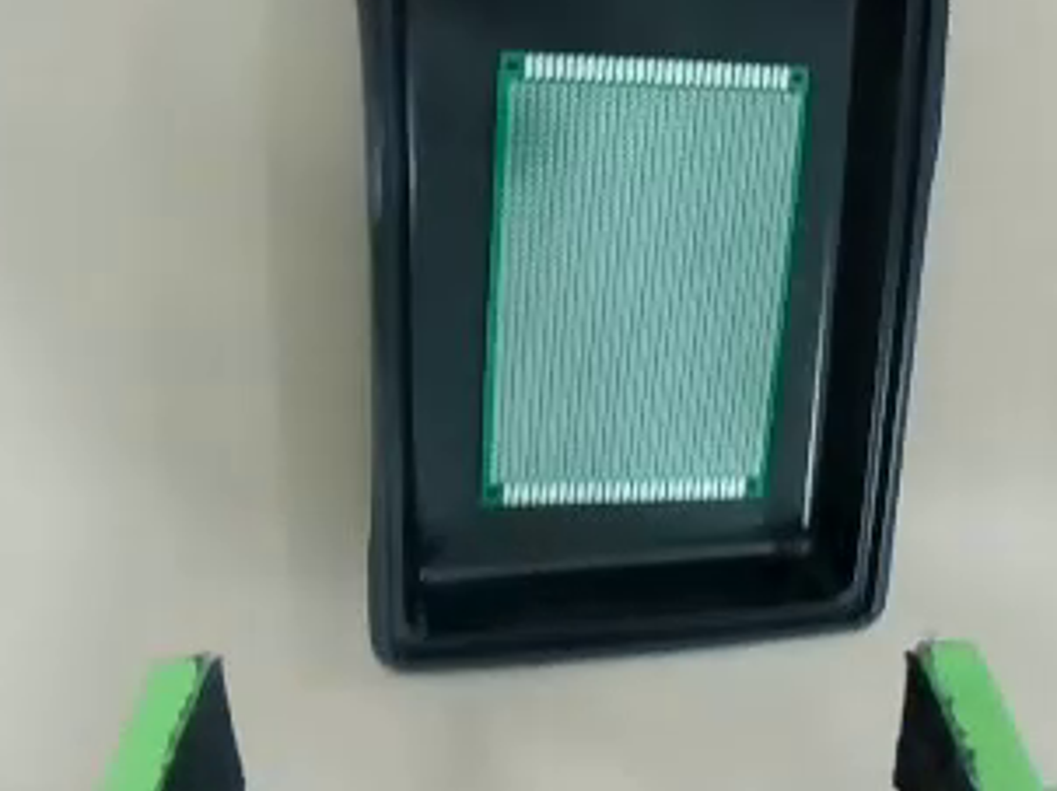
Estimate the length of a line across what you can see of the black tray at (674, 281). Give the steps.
Real size ≈ 13.4 cm
Opposite edges: (372, 281), (915, 281)
Apparent size = 915 - 372 = 543 px
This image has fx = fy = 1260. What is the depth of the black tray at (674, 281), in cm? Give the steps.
Depth = focal length · real size / apparent size = 1260 · 13.4 / 543 = 31.1 cm
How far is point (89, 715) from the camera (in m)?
0.338
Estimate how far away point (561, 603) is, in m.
0.332
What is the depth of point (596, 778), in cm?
37.3
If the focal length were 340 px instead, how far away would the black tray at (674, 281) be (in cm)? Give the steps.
Depth = focal length · real size / apparent size = 340 · 13.4 / 543 = 8.4 cm
